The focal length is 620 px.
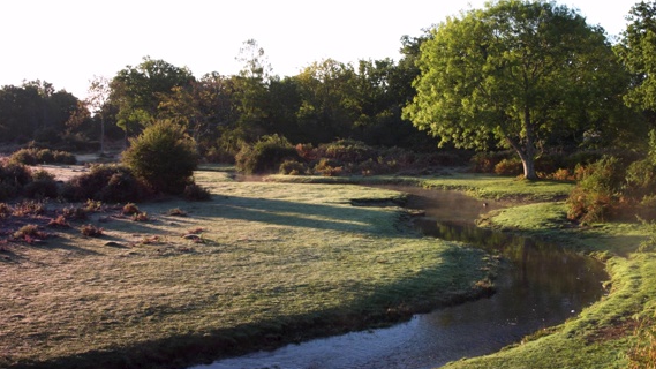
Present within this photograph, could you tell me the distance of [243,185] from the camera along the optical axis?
1745 inches

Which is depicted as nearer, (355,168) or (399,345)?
(399,345)

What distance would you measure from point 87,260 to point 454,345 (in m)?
11.2

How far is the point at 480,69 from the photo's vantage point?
42.4 metres

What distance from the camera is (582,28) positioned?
41.2m

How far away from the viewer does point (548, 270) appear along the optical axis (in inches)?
807

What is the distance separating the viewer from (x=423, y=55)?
4724 cm

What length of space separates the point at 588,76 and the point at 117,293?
35.2 meters

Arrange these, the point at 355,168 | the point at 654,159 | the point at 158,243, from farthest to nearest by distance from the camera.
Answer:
the point at 355,168 > the point at 654,159 > the point at 158,243

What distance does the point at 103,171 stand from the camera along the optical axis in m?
34.9

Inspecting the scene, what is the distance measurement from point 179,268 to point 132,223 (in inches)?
345

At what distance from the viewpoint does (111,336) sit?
495 inches

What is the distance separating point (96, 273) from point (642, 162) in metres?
23.3

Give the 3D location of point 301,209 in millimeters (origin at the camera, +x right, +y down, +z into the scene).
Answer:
(-1332, 1248, 31328)

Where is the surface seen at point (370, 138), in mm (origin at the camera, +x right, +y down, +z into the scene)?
(5189, -5532, 75077)

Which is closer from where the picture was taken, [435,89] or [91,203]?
[91,203]

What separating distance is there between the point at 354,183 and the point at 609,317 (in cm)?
3620

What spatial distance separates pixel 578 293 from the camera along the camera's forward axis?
57.2 ft

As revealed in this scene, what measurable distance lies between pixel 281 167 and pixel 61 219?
32772mm

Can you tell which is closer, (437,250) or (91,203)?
(437,250)

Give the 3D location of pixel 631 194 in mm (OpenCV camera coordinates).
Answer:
(13552, 439, 27378)

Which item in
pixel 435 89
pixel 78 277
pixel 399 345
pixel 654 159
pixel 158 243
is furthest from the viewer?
pixel 435 89

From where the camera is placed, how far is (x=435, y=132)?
46326 millimetres
